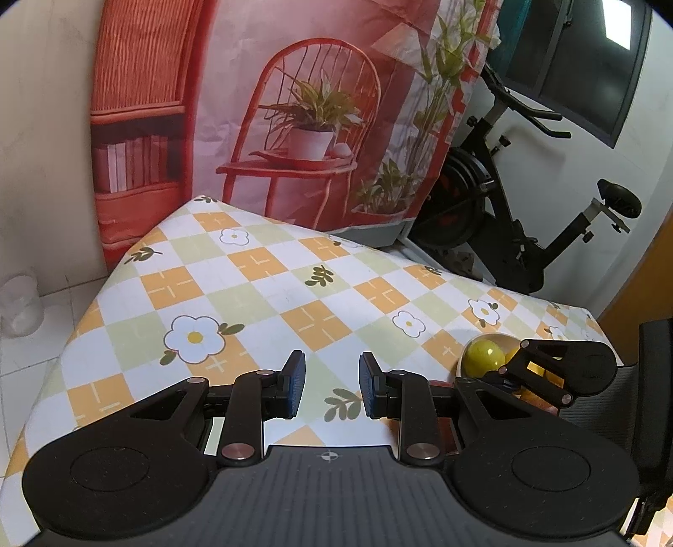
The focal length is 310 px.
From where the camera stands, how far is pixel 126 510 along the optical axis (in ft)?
0.118

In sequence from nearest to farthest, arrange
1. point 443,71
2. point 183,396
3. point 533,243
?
point 183,396 < point 443,71 < point 533,243

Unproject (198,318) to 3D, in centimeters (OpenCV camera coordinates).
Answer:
(-12.8, 3.3, 28.7)

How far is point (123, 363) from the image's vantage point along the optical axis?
22.2 centimetres

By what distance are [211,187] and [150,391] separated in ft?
1.883

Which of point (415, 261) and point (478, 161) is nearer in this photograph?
point (478, 161)

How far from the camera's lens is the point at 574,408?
0.145m

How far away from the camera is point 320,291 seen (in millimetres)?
370

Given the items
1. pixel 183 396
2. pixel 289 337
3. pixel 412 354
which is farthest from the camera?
pixel 412 354

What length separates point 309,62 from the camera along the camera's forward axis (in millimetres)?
599

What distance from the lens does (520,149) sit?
1254 mm

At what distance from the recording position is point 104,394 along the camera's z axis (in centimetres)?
19.5

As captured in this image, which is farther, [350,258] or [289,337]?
[350,258]

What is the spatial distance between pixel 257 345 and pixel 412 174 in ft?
3.499

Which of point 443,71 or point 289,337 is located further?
point 443,71

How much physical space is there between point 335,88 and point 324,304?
62.6cm

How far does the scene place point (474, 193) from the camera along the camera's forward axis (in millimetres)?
1226

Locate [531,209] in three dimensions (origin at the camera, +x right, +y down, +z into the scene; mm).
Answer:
(991, -370, 1286)

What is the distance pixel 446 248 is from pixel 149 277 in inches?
54.03

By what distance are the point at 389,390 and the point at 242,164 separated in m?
0.710

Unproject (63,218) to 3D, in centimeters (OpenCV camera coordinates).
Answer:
(-75.6, -18.8, 64.1)

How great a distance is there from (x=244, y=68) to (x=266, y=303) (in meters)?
0.516

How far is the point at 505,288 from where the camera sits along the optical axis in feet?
4.171
